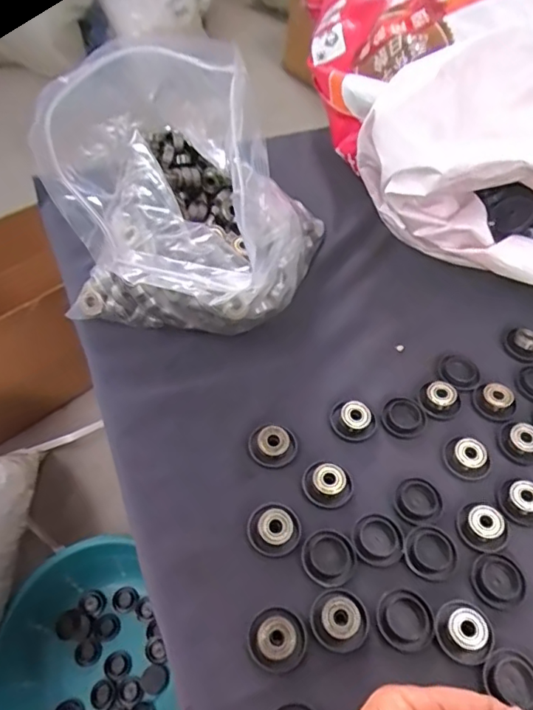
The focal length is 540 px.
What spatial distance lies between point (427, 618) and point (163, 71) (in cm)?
41.6

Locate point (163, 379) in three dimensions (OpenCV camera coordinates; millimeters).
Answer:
(-79, 19, 417)

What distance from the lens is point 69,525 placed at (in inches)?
32.94

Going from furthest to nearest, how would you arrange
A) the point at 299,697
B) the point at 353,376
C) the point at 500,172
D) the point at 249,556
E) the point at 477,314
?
the point at 477,314, the point at 353,376, the point at 500,172, the point at 249,556, the point at 299,697

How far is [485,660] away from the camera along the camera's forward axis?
31.0 centimetres

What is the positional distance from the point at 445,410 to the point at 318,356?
104mm

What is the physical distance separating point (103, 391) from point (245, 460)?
0.125 meters

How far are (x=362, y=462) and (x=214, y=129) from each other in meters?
0.262

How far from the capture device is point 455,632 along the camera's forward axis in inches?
12.28

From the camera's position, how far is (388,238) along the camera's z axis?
0.529m

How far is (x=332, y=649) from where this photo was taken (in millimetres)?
313

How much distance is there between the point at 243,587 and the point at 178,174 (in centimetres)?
34.0

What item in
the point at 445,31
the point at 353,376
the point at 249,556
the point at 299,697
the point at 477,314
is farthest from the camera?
the point at 445,31

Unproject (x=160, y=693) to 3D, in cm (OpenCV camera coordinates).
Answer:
(-13.4, 42.8, 68.6)

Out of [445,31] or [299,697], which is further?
[445,31]

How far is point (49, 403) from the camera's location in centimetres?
91.0

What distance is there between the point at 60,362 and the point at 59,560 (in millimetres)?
289

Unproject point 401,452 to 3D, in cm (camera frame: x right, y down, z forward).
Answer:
(9.8, 7.0, 39.1)

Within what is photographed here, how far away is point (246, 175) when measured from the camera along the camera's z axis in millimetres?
299

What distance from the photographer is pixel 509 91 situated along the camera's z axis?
1.294 feet

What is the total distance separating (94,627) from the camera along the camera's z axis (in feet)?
2.409

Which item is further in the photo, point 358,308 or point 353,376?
point 358,308

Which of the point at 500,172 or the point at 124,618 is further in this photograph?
the point at 124,618
